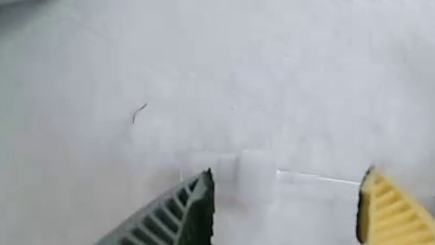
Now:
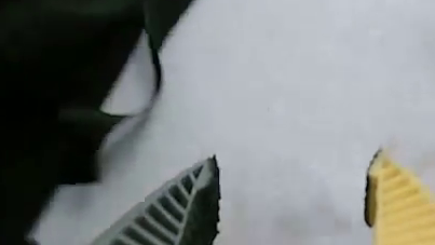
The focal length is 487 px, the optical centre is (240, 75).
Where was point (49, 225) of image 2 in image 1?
out of view
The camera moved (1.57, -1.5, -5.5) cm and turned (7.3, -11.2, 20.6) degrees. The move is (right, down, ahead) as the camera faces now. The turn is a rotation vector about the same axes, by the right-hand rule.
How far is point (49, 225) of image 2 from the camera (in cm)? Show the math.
Match in image 1: out of view, so can't triangulate
Estimated depth: about 31.4 cm
